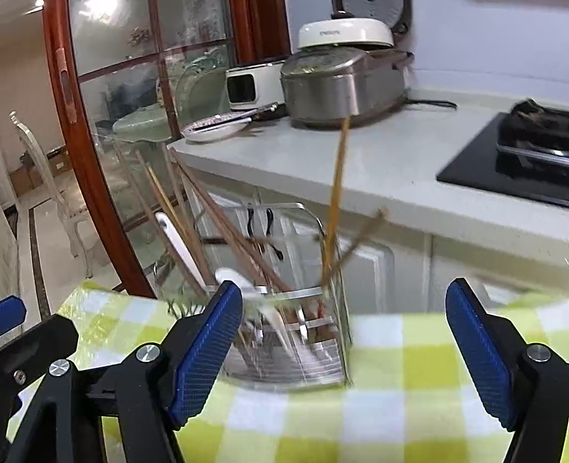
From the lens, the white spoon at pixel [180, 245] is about 0.306 m away.
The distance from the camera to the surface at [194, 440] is 0.281 m.
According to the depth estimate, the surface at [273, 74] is 0.848 m from the camera.
